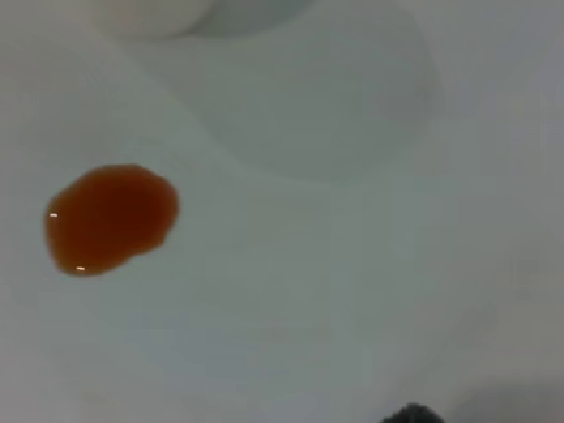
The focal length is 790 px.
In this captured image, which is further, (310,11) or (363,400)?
(310,11)

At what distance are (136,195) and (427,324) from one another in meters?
0.093

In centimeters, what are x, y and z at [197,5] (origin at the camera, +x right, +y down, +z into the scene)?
(-2.7, -6.5, 25.3)

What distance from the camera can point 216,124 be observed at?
0.805 ft

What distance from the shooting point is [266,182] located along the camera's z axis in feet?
0.785

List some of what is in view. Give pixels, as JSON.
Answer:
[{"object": "brown water stains", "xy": [111, 219]}]

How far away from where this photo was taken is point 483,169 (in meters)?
0.244

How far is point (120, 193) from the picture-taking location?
0.235 m

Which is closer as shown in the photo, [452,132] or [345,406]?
[345,406]

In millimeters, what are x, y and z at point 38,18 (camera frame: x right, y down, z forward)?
(-78, -62, 256)

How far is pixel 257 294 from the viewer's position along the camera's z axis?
227 mm

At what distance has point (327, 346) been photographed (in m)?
0.222

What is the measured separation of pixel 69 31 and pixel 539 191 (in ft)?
0.507

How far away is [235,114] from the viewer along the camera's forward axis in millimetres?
247

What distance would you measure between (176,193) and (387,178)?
6.4 centimetres

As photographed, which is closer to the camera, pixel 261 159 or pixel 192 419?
pixel 192 419

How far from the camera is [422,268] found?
0.760 ft
